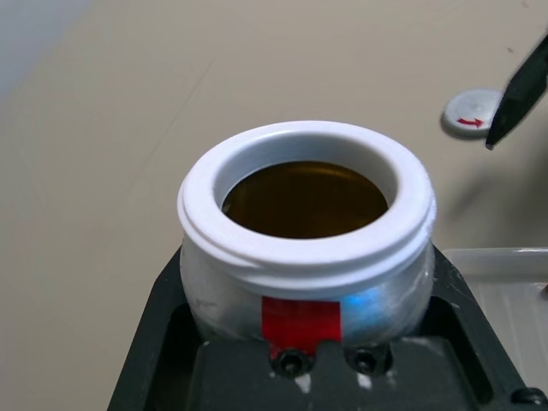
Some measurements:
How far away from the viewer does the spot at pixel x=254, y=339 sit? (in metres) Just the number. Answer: 0.067
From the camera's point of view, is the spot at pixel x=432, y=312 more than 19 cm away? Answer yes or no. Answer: no
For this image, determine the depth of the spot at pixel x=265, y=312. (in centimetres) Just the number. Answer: 6.5
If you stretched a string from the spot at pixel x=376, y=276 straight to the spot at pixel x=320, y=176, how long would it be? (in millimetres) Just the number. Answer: 38
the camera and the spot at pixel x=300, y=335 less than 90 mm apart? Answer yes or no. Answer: yes
